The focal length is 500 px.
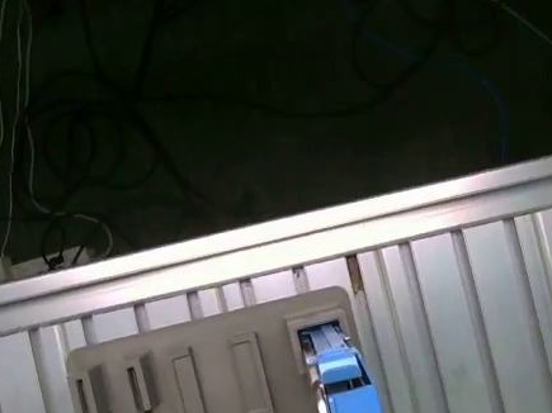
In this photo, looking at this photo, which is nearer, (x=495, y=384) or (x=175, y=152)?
(x=495, y=384)

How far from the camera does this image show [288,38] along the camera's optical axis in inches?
48.45

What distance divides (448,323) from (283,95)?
0.935m

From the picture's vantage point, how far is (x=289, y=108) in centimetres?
121.6

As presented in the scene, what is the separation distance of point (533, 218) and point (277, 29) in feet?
3.233

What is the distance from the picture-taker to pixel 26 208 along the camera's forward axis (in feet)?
3.996

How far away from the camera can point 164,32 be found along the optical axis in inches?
48.67

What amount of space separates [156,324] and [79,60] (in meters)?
1.059

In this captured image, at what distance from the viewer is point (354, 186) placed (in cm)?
119.5

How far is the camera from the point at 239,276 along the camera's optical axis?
364 mm

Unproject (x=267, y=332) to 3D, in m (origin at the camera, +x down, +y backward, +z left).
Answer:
(0.090, -0.350, 0.006)

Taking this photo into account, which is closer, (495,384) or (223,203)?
(495,384)

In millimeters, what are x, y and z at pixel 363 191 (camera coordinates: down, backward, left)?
(-33, -1194, -208)

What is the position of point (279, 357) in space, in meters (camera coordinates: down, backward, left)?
(0.107, -0.347, -0.003)

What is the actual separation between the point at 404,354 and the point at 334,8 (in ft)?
3.461

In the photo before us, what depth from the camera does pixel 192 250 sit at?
365 millimetres

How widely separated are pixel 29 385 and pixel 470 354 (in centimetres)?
32.1

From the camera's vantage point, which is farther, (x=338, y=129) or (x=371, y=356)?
(x=338, y=129)

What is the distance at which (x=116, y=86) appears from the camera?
1232mm

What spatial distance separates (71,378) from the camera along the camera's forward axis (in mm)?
327

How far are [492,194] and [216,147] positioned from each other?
2.966 ft
